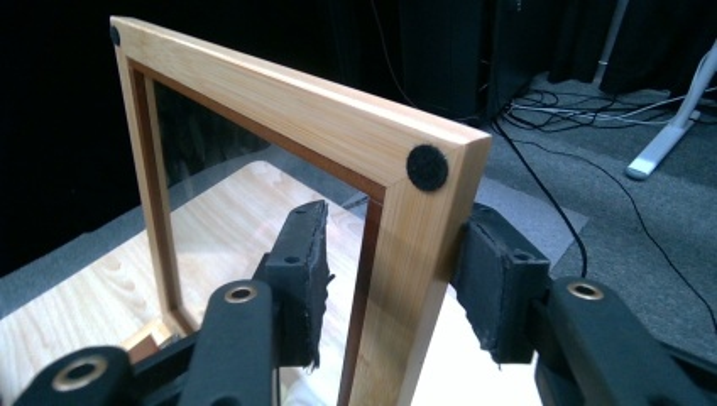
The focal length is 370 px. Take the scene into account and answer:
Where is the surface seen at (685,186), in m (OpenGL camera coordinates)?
(1.121, 0.054, -1.248)

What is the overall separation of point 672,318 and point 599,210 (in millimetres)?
391

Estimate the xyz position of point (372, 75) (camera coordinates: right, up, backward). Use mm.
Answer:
(62, 531, -1529)

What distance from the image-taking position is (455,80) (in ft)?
4.738

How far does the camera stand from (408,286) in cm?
8.5

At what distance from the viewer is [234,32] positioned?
47.49 inches

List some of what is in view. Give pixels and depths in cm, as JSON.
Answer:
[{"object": "lid", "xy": [423, 246], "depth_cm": 7.9}]

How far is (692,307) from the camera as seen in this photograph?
963 mm

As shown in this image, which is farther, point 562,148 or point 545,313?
point 562,148

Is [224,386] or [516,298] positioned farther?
[516,298]

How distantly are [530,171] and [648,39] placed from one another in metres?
0.776

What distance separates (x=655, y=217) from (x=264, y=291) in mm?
1479

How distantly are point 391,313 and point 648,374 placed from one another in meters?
0.052

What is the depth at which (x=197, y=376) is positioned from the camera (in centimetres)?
5.0

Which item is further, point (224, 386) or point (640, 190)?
point (640, 190)

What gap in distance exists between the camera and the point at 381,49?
1.423m

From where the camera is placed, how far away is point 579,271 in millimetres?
1082

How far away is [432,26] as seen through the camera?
1.328 metres
